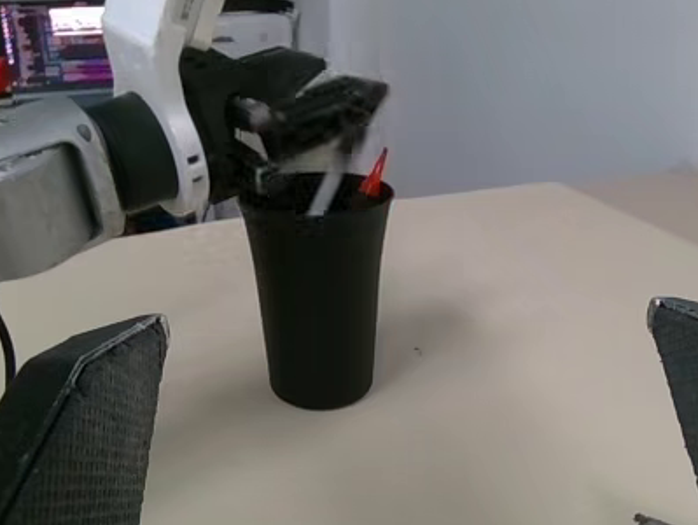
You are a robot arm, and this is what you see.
> How far does the camera sit from the red-tipped marker at (x=375, y=179)?
14.0 inches
> Tell me the distance between the red-tipped marker at (x=375, y=179) and the surface at (x=88, y=198).
5.9 inches
> Out of the surface at (x=291, y=156) and the surface at (x=88, y=198), which is closer in?
The surface at (x=88, y=198)
> distance from camera to the surface at (x=119, y=91)?
11.2 inches
